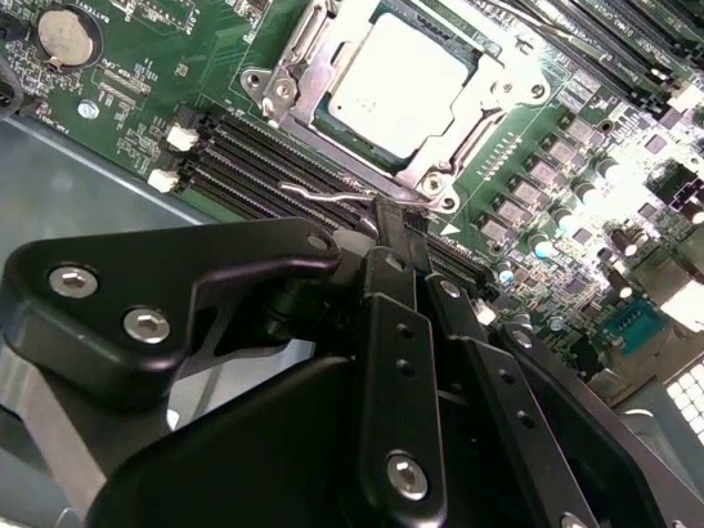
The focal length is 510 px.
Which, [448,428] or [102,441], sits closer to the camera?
[102,441]

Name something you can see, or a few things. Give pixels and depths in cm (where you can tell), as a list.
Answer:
- cpu cover (292, 86): 18.9 cm
- thin wire locking lever (322, 196)

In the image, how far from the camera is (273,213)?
0.223 m

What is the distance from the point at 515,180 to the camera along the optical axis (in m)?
0.209

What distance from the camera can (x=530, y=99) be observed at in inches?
7.58

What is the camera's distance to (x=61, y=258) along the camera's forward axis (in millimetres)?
75

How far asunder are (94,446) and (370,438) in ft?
0.115

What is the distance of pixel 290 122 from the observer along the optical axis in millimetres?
201

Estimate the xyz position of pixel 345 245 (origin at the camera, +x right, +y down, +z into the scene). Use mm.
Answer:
(-2, -5, 127)

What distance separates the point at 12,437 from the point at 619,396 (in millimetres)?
237

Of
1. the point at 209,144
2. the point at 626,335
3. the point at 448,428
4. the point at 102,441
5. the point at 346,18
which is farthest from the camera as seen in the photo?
the point at 626,335

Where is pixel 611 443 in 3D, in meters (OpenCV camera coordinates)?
(0.048, 0.033, 0.094)

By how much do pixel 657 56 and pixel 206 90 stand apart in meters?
0.169

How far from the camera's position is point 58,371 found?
69 mm

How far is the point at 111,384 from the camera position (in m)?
0.068

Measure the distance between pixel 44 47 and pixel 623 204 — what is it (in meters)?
0.238

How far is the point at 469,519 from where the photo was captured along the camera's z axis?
0.230 feet

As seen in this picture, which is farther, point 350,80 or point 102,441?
point 350,80
